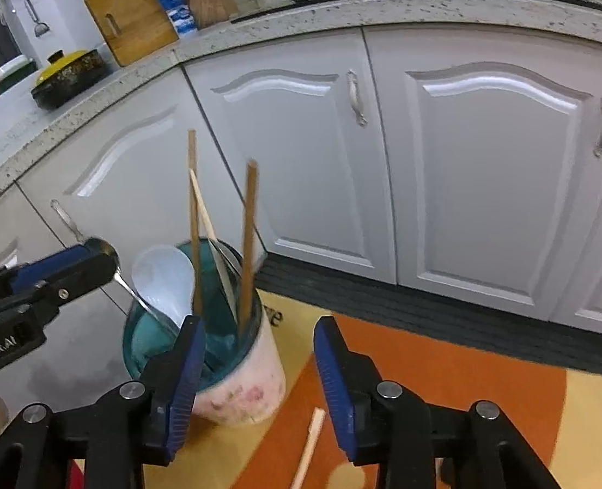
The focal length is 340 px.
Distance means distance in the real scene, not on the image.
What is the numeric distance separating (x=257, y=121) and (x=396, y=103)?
327 mm

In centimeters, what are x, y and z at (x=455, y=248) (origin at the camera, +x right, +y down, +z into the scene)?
(35.0, 0.8, 70.3)

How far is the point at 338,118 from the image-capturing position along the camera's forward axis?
2.031ft

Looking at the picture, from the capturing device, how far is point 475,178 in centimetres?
55.7

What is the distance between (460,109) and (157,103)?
62.1 cm

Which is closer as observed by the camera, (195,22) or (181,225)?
(181,225)

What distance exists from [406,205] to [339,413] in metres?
0.658

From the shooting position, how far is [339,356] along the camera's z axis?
0.100m

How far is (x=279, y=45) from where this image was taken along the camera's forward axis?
54.7cm

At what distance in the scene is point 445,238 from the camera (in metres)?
0.701

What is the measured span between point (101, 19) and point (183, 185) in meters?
0.588

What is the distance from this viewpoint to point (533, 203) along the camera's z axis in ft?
1.698

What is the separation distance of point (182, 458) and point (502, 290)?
75.7 cm

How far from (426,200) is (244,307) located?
55.2 centimetres

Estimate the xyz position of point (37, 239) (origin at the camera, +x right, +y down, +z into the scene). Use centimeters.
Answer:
(-48.7, -0.8, 48.7)

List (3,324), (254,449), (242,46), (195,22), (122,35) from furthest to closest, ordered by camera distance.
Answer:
(195,22) → (122,35) → (242,46) → (254,449) → (3,324)

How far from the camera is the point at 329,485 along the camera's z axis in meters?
0.226

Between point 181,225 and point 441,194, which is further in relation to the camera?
point 181,225

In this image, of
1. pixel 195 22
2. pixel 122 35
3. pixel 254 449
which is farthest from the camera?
pixel 195 22

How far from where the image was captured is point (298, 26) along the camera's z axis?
0.482 metres

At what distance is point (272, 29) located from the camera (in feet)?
1.656

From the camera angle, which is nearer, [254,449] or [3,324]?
[3,324]

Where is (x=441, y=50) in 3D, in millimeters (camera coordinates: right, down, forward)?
(226, -292, 424)
